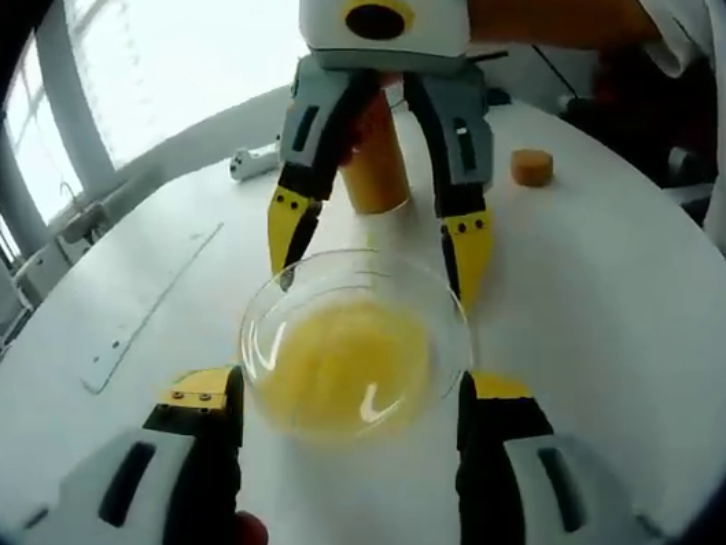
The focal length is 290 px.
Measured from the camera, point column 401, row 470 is 4.5 in away.
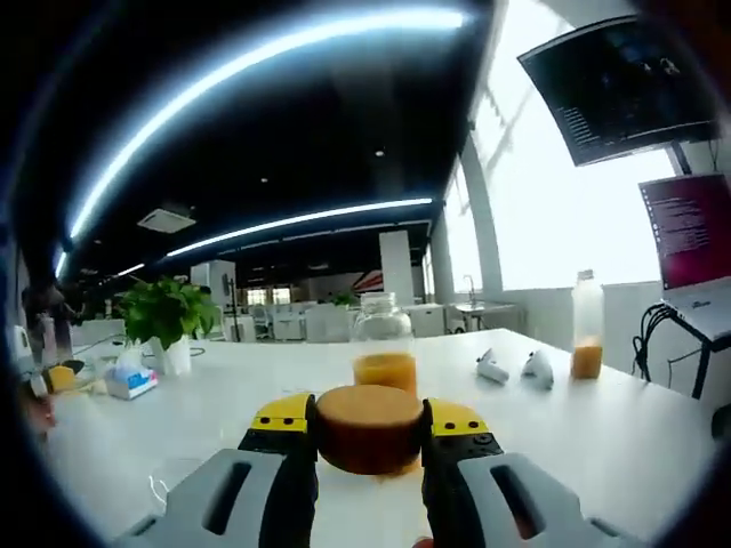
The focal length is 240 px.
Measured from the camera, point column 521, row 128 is 47.0 in away.
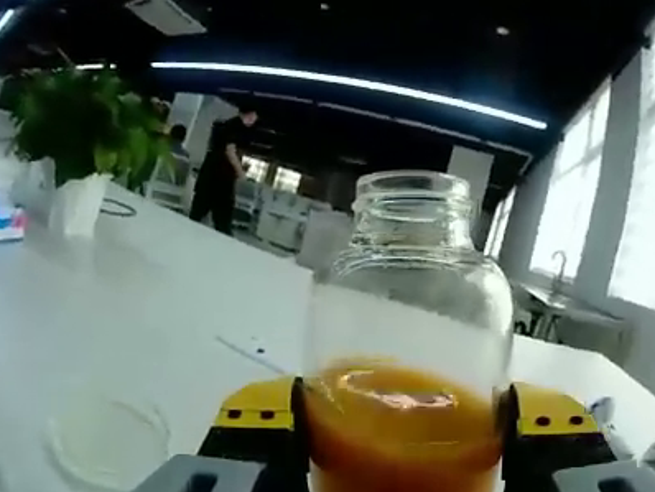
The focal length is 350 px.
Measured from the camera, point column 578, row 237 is 87.3 in away.
